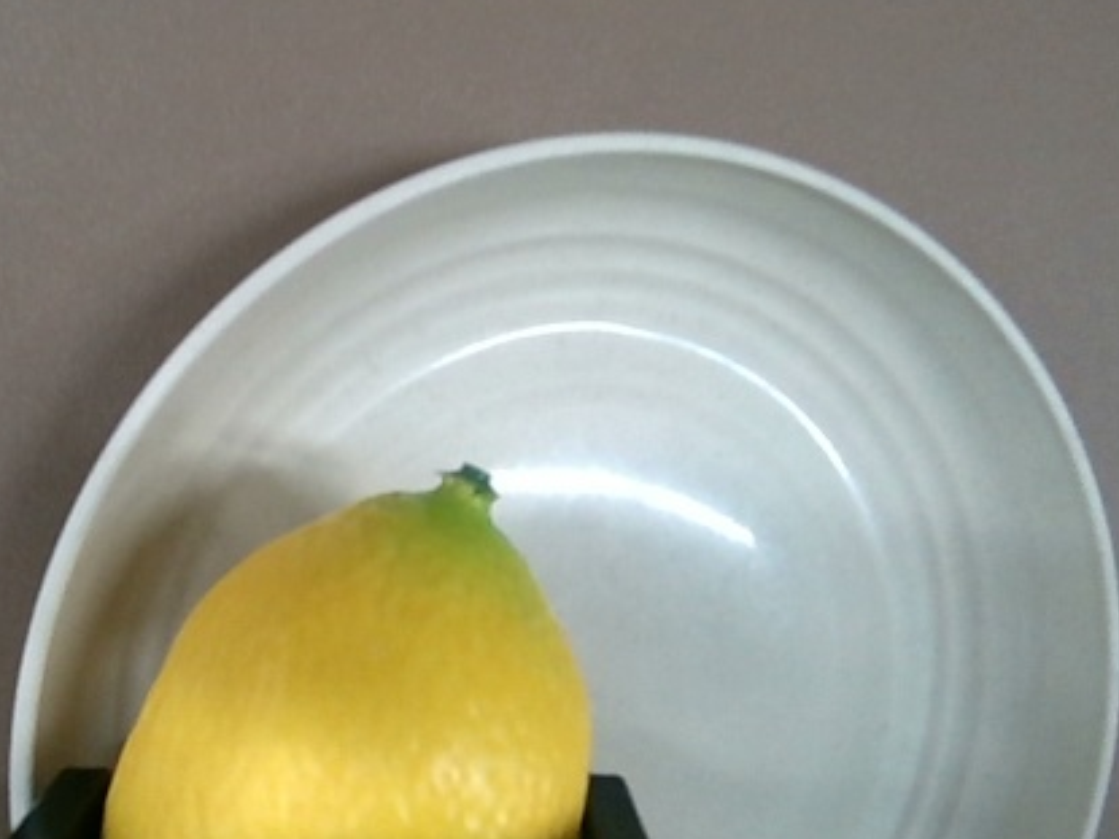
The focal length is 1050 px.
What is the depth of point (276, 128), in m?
0.17
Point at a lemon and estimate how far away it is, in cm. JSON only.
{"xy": [349, 797], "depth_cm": 12.4}
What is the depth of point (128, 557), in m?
0.16
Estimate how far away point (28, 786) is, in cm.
14.5
